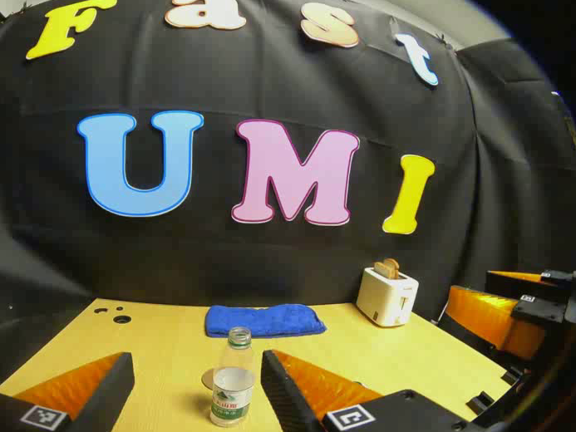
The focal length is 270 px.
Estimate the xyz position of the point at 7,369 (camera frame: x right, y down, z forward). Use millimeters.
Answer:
(-743, 513, 296)

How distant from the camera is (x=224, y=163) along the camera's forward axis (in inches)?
26.10

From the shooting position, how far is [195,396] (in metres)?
0.37

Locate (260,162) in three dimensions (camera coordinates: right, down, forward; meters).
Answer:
(-0.066, -0.159, 0.685)

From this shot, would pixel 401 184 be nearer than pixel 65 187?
No

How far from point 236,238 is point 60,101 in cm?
69.0

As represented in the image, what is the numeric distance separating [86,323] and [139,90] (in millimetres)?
755

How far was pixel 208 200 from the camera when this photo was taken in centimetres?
66.8

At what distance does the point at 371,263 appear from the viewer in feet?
2.92

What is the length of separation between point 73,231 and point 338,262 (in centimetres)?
81.2

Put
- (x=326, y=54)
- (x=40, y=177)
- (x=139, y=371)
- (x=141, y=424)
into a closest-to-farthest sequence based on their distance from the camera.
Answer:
(x=141, y=424)
(x=139, y=371)
(x=40, y=177)
(x=326, y=54)

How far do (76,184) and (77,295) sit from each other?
1.336 ft

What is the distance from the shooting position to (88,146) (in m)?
0.52

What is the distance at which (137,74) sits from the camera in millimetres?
544

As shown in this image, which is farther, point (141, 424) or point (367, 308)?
point (367, 308)

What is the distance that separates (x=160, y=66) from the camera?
562 mm

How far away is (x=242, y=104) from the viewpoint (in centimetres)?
65.2

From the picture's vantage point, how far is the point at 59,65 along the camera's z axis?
1.460 feet

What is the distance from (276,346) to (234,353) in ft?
1.15

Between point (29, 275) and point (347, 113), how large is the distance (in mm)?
1117

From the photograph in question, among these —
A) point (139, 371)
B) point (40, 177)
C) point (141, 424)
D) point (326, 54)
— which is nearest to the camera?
point (141, 424)

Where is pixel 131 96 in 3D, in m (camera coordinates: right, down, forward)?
(-0.378, -0.376, 0.551)

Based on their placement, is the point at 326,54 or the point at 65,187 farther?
the point at 326,54
